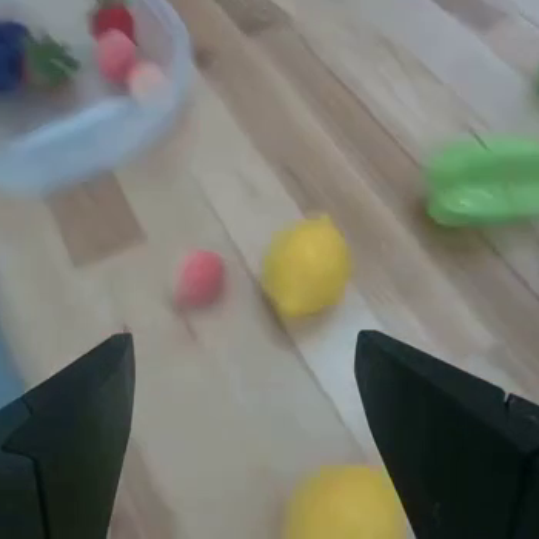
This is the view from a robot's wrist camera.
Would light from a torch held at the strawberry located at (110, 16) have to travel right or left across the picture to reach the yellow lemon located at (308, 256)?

right

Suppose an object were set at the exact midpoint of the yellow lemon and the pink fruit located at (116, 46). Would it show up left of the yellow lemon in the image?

yes

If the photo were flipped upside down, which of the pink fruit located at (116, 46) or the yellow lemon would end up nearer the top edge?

the yellow lemon

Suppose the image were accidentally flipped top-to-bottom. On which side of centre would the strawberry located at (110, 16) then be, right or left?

left

